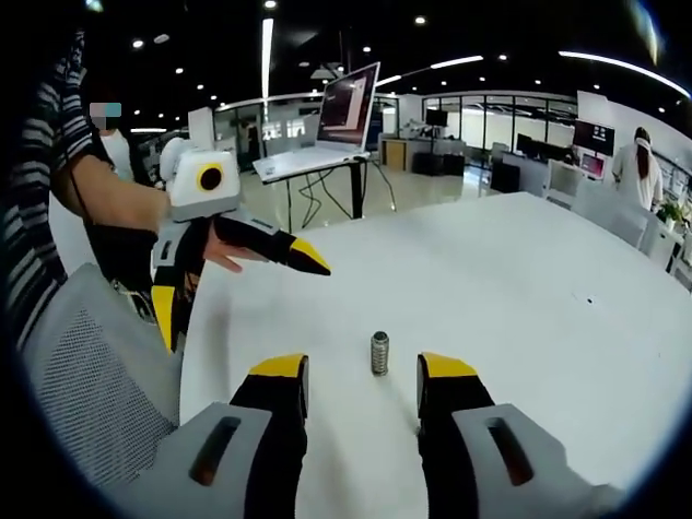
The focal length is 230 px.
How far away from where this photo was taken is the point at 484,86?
3615mm

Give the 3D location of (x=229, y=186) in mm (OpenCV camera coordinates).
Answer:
(-82, -51, 142)

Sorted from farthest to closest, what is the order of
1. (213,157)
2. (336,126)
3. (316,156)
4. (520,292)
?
1. (336,126)
2. (316,156)
3. (520,292)
4. (213,157)

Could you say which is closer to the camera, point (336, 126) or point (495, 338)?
point (495, 338)

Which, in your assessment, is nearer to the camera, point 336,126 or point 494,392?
point 494,392

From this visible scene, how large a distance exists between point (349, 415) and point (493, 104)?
20.314 ft

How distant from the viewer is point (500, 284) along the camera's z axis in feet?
1.007

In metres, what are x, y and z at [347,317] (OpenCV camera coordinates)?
(0.001, 0.073, 0.287)

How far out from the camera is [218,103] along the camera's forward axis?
4093 mm

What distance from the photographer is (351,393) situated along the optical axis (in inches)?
7.64

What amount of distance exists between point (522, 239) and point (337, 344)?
476mm

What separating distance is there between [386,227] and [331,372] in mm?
366

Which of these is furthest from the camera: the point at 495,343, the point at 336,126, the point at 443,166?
the point at 443,166

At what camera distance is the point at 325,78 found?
4.218 m

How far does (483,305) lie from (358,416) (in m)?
0.220

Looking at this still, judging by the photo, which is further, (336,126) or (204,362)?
(336,126)

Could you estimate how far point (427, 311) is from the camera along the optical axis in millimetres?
281

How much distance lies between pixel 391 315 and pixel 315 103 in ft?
19.441

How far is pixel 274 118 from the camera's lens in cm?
469.3

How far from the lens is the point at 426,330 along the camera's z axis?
0.253 meters

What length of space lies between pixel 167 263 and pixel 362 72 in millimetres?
612

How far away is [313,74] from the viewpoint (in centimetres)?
400.7

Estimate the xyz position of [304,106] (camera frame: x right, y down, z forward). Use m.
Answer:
(-1.041, -3.696, 4.676)
